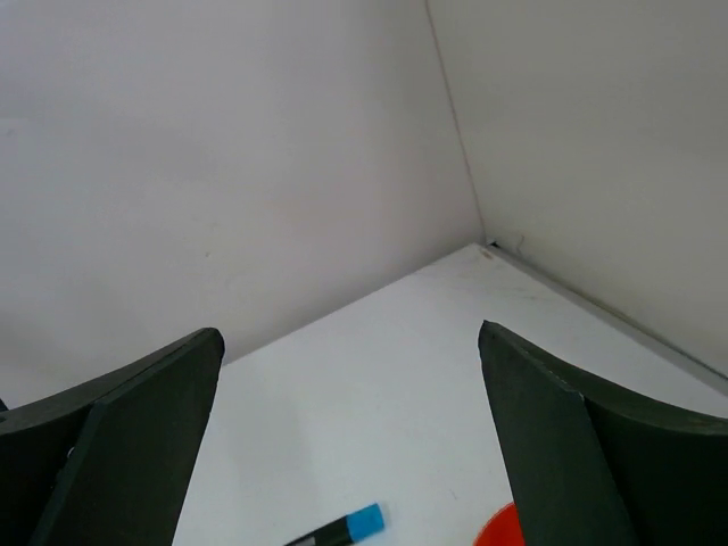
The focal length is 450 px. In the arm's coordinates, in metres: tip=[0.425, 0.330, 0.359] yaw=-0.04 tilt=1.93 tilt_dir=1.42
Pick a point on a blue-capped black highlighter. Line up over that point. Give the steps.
Blue-capped black highlighter: at (349, 529)
Spot straight below the gripper: below the image
Gap right in the image ≈ -0.106 m
Gap up in the image ≈ 0.133 m
Image right, in the arm's axes = (cos(yaw), sin(yaw)) = (cos(-0.04), sin(-0.04)) = (0.999, -0.040)
Image up, in the arm's axes = (-sin(yaw), cos(yaw)) = (0.040, 0.999)
Move = gap right · image right + gap up · image up = -0.106 · (0.999, -0.040) + 0.133 · (0.040, 0.999) = (-0.101, 0.137) m
Goal = tip + move = (0.425, 0.330) + (-0.101, 0.137) = (0.324, 0.467) m
Length of the move = √((-0.101)² + 0.137²) = 0.170 m
Already lined up (within 0.02 m)? 0.170 ≥ 0.02, so no
